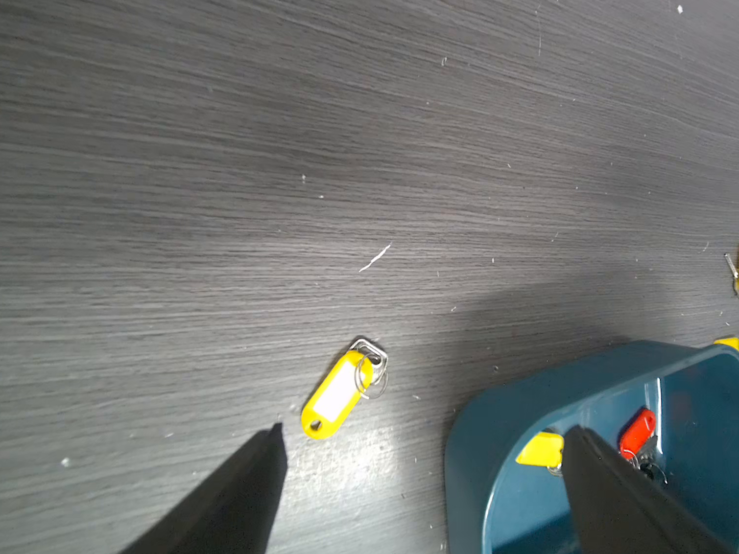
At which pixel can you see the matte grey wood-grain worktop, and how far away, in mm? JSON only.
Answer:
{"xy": [244, 160], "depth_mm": 174}

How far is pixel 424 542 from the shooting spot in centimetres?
21.3

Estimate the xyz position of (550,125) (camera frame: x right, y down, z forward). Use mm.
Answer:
(135, -106, 225)

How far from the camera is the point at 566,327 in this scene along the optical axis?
238mm

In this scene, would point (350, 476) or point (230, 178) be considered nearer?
point (230, 178)

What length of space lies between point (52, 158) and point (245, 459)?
15.1 centimetres

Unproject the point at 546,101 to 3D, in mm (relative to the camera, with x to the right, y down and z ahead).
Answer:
(131, -122, 224)

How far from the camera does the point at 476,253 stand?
214 mm

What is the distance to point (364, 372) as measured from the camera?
0.19 metres

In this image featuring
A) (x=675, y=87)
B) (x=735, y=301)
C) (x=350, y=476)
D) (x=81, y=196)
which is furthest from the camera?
(x=735, y=301)

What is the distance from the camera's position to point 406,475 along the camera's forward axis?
0.21 m

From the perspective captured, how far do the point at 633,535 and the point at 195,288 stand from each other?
0.592 ft

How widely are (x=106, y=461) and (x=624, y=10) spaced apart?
1.451 feet

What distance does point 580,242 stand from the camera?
0.24 metres

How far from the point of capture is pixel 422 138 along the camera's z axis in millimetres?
199

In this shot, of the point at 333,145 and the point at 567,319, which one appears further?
the point at 567,319

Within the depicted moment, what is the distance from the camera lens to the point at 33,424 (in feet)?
0.52

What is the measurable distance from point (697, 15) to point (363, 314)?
0.42m
